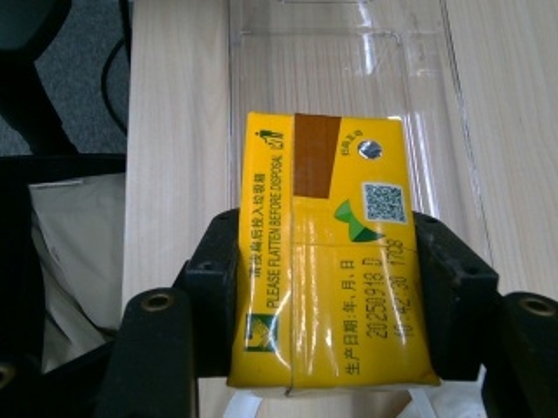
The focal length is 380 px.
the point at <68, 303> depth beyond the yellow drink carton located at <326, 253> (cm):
30.1
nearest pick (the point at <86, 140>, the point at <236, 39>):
point at <236, 39>
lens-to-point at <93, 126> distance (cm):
99.4
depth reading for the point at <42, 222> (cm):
37.8
